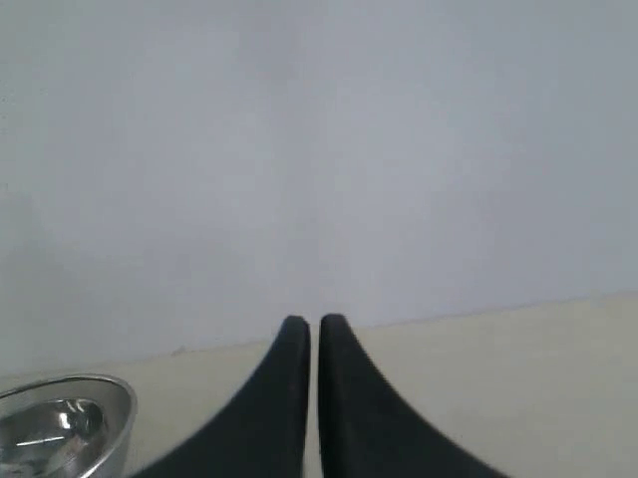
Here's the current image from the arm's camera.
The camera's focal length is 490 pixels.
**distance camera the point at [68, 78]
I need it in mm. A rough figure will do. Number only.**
609

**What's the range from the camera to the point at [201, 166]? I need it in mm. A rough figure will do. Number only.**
642

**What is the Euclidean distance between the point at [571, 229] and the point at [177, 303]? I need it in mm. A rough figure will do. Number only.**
554

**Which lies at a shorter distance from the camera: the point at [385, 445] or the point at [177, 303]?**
point at [385, 445]

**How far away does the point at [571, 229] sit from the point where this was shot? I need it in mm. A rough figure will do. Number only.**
678

